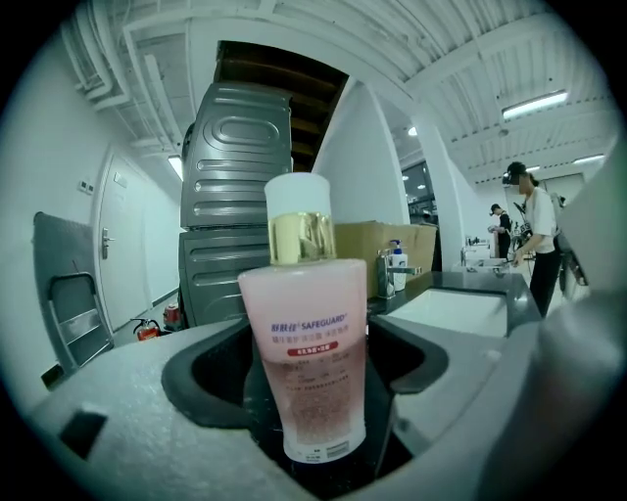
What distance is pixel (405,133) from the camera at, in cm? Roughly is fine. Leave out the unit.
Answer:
309
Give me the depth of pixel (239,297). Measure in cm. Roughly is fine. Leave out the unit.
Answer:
53
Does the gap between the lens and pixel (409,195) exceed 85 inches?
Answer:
Yes.
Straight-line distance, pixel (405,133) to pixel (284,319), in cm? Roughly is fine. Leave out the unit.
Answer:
505
